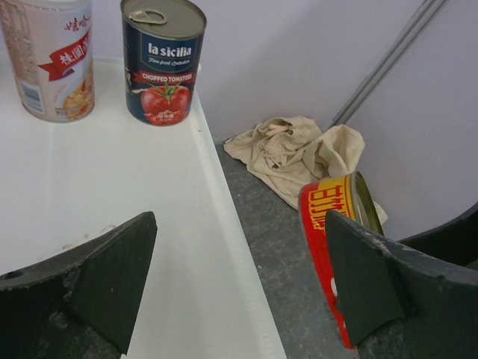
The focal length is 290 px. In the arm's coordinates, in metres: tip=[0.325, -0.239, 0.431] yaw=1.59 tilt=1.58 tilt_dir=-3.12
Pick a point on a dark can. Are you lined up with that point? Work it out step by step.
Dark can: pixel (163, 30)
Where the gripper would land if it went straight down: (189, 290)
Error right in the picture ≈ -0.068 m
Error up in the picture ≈ 0.176 m
Picture right, in the arm's axes = (cos(yaw), sin(yaw)) = (cos(1.59), sin(1.59)) = (-0.019, 1.000)
Picture up, in the arm's axes = (-sin(yaw), cos(yaw)) = (-1.000, -0.019)
Move = error right × picture right + error up × picture up = -0.068 × (-0.019, 1.000) + 0.176 × (-1.000, -0.019) = (-0.175, -0.071) m
New position = tip + move = (0.325, -0.239) + (-0.175, -0.071) = (0.150, -0.310) m
Distance to move = √((-0.175)² + (-0.071)²) = 0.189 m
Lined up (within 0.02 m)? 0.189 ≥ 0.02, so no
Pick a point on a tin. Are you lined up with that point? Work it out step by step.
Tin: pixel (346, 194)
Where the gripper would land if it went straight down: (189, 290)
Error right in the picture ≈ 0.084 m
Error up in the picture ≈ 0.041 m
Picture right, in the arm's axes = (cos(yaw), sin(yaw)) = (cos(1.59), sin(1.59)) = (-0.019, 1.000)
Picture up, in the arm's axes = (-sin(yaw), cos(yaw)) = (-1.000, -0.019)
Move = error right × picture right + error up × picture up = 0.084 × (-0.019, 1.000) + 0.041 × (-1.000, -0.019) = (-0.043, 0.083) m
New position = tip + move = (0.325, -0.239) + (-0.043, 0.083) = (0.282, -0.156) m
Distance to move = √((-0.043)² + 0.083²) = 0.093 m
Lined up (within 0.02 m)? 0.093 ≥ 0.02, so no
